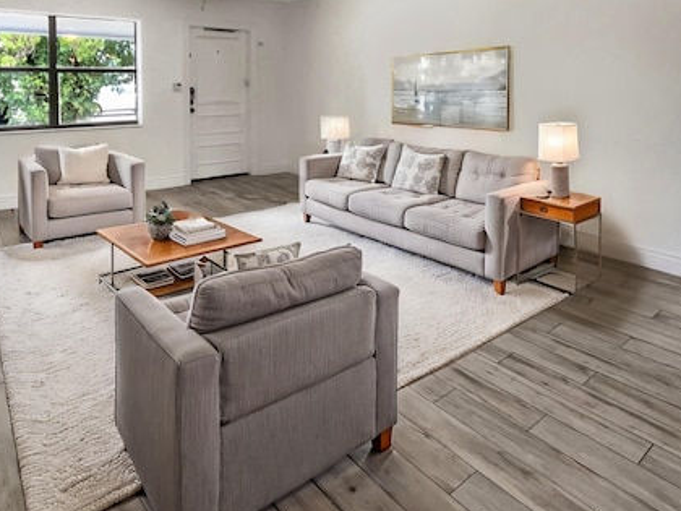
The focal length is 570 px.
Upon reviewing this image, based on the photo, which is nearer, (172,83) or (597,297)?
(597,297)

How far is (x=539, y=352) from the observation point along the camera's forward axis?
3.11m

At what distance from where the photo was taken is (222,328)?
164cm

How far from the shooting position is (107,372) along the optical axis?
2.68 m

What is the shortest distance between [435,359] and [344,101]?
4868 mm

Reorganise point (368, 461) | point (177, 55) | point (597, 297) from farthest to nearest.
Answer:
1. point (177, 55)
2. point (597, 297)
3. point (368, 461)

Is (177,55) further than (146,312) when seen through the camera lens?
Yes

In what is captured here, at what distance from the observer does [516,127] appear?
521 centimetres

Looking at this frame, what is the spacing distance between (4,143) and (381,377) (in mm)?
5625

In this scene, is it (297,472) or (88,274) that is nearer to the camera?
(297,472)

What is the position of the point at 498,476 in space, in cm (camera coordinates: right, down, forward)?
(57, 80, 211)

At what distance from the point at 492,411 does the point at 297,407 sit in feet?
3.57

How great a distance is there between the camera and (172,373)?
4.87 feet

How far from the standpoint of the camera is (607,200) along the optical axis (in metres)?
4.67

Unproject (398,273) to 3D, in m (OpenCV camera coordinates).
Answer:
(0.41, 0.13, 4.25)

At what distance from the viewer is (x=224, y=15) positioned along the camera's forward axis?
24.5ft

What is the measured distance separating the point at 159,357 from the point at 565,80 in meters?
4.33

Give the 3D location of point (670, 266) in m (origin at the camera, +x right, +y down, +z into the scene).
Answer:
(2.41, 0.09, 4.41)

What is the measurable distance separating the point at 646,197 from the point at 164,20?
18.5 feet

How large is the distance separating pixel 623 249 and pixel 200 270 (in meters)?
3.36

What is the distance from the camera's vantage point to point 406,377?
278cm

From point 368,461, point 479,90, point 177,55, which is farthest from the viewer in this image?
point 177,55

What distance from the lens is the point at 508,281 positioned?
4.12m
